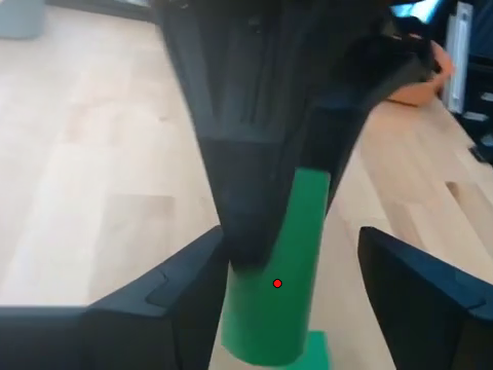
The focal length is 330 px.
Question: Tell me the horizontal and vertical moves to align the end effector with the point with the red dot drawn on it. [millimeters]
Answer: 6 millimetres left, 4 millimetres down.

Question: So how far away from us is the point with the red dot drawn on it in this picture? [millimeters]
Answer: 98 millimetres.

